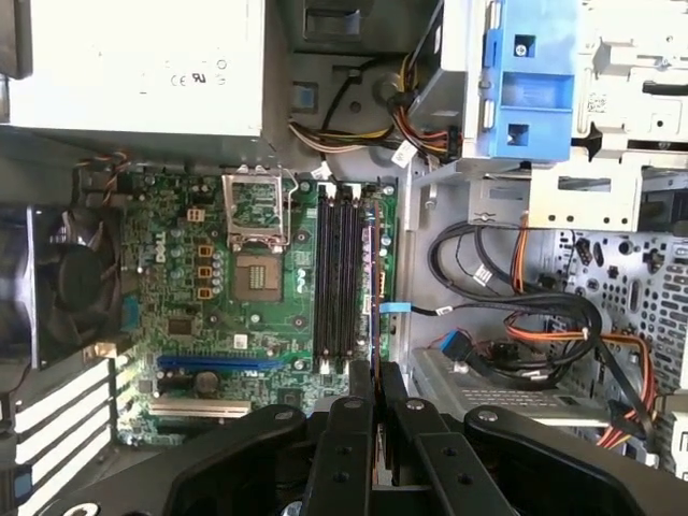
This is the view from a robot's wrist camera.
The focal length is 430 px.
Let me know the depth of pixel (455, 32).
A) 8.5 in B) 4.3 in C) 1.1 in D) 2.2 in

A

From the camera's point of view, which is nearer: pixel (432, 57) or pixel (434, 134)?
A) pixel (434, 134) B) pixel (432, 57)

B

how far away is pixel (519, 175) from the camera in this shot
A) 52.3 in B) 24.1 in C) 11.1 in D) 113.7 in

C

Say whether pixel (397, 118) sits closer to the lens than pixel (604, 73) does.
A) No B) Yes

A

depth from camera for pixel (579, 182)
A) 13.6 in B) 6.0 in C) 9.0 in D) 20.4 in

C

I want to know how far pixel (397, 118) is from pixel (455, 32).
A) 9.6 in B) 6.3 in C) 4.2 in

C

